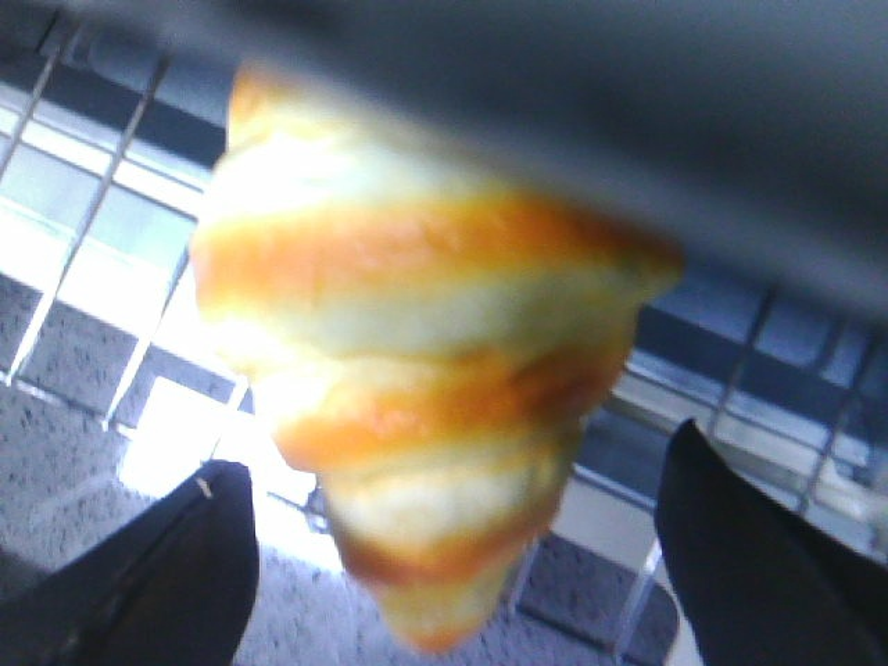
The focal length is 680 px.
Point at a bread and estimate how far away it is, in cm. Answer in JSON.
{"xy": [423, 315], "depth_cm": 9.9}
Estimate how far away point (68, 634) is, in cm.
6.7
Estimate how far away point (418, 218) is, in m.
0.099
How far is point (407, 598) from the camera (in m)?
0.117
